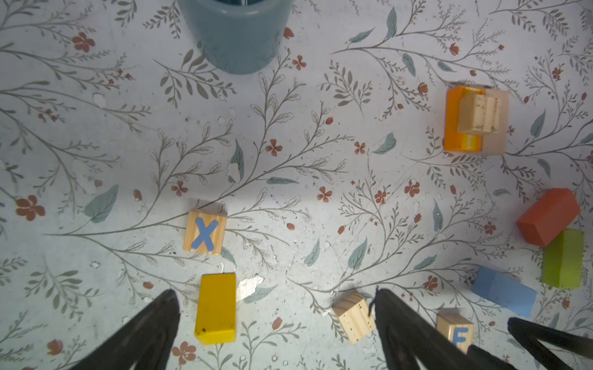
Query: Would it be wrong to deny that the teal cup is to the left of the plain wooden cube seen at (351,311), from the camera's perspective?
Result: yes
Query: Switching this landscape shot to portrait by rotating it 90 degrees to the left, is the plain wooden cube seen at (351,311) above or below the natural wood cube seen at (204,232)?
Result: above
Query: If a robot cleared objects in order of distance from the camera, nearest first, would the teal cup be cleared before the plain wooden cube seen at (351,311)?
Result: yes
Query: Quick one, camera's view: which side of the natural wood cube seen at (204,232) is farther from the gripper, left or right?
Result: left
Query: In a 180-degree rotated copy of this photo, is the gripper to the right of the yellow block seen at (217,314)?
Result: no
